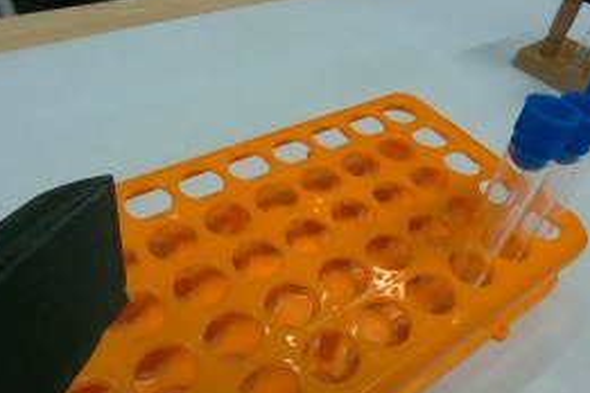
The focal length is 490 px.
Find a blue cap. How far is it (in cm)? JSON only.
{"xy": [548, 120], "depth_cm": 13.7}
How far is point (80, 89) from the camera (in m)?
0.323
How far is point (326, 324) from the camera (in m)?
0.162
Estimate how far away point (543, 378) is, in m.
0.210
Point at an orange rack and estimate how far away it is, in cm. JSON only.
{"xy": [304, 312], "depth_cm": 16.9}
